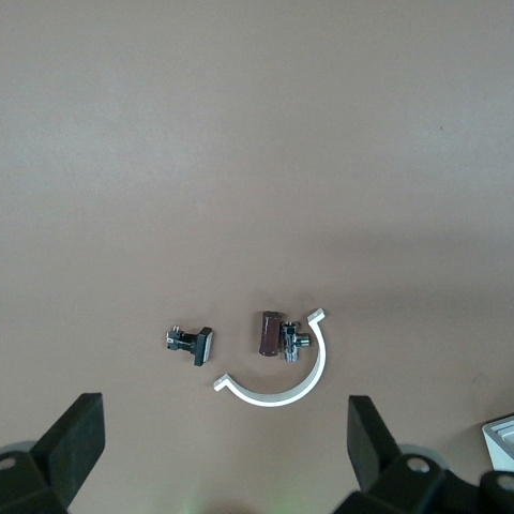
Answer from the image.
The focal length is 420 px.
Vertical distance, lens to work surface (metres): 0.594
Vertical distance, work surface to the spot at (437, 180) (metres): 0.000
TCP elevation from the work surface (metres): 0.444
